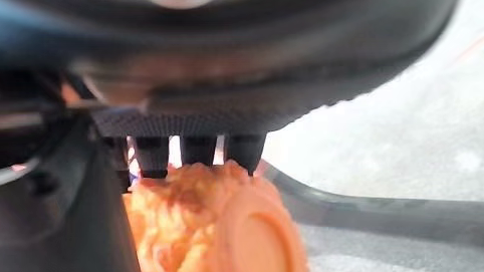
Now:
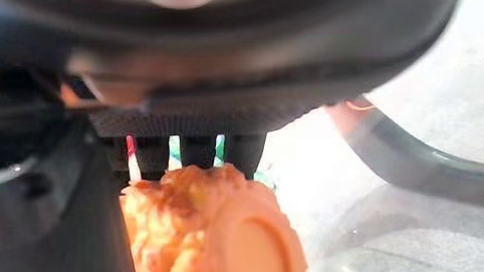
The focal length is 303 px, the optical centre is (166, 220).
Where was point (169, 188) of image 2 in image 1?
moved
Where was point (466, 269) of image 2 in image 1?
out of view
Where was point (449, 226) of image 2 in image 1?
[340, 250]
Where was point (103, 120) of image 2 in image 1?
on the gripper
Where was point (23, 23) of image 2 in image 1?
on the gripper
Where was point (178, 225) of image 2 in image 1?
moved
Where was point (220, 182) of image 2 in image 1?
moved
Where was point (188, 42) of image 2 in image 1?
on the gripper
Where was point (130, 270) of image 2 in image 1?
on the gripper
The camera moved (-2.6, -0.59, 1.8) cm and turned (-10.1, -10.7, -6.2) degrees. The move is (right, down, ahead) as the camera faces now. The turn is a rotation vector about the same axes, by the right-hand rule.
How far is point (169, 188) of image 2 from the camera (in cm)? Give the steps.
Match in image 1: it moved, so can't triangulate
Depth ≈ 10.1 cm
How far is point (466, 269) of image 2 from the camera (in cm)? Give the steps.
Match in image 1: out of view, so can't triangulate
Depth ≈ 38.2 cm
